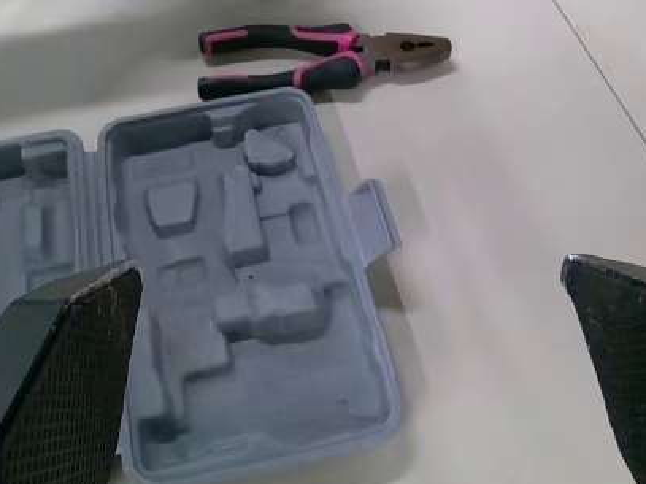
| the surface at 235,408 ↔ the surface at 273,78 distance | 19 cm |
| camera-to-surface at 453,467 distance | 27 cm |
| real distance the surface at 267,478 to the surface at 492,457 | 10 cm |
| spatial distance the surface at 419,235 to the surface at 453,467 | 12 cm |
| depth at the surface at 267,478 | 27 cm |
| camera depth of the surface at 235,408 | 28 cm |
| camera depth of the surface at 492,457 | 28 cm |
